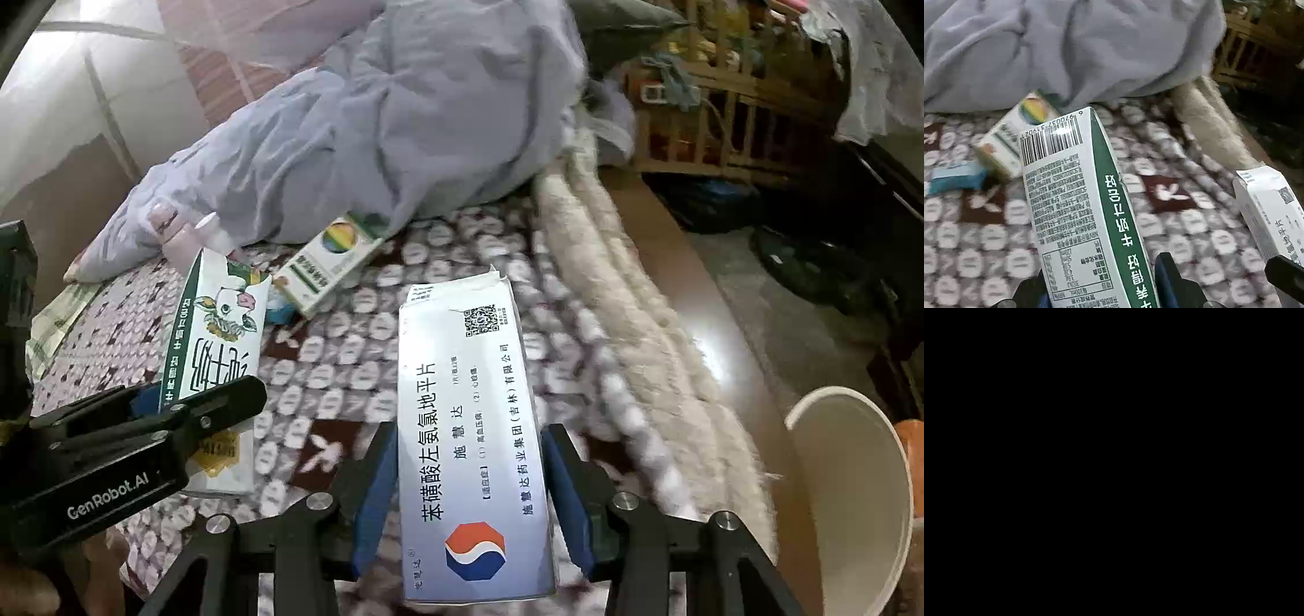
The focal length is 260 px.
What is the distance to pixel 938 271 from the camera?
0.179m

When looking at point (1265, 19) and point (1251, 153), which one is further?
point (1265, 19)

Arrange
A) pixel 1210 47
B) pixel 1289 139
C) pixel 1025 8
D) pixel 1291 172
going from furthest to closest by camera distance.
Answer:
1. pixel 1289 139
2. pixel 1291 172
3. pixel 1210 47
4. pixel 1025 8

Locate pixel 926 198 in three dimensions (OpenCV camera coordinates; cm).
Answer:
(-21.1, 4.0, 23.0)

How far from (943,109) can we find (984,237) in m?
0.225

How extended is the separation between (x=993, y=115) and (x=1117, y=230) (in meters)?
0.311

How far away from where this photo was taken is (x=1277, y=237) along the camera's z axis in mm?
131

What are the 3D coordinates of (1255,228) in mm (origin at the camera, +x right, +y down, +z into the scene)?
(93, 46, 145)

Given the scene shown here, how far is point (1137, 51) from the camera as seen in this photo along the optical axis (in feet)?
0.953

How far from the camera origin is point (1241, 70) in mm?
1137

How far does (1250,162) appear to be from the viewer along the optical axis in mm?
266

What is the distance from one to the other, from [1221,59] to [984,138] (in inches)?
44.28

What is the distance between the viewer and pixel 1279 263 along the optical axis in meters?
0.118

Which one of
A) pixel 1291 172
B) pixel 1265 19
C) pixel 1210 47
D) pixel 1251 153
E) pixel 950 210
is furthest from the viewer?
pixel 1291 172

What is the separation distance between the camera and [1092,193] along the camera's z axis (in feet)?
0.284

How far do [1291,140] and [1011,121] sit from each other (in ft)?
4.883

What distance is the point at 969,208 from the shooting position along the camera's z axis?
0.755 feet

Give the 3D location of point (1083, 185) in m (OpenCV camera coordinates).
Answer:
(-0.011, 0.011, 0.088)

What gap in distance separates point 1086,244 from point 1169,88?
29.8 cm

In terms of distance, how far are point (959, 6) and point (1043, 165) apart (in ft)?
1.052

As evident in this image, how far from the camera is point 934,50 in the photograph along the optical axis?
0.252 m

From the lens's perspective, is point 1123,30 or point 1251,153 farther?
point 1251,153
